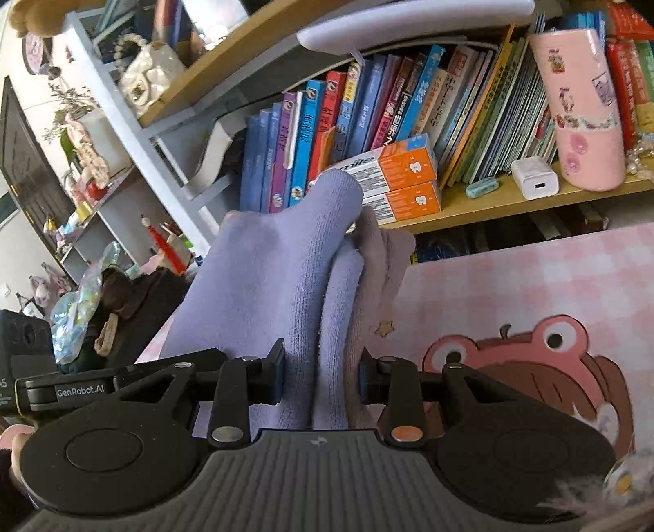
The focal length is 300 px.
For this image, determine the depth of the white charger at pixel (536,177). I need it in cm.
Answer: 24.3 centimeters.
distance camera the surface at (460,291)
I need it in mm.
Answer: 278 millimeters.
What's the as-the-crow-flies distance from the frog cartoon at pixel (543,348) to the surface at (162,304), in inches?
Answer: 26.5 inches.
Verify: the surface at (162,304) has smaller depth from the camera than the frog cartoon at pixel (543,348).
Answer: No.
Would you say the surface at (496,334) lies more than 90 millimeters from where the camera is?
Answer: Yes.
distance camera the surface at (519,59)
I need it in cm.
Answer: 21.5 centimeters.
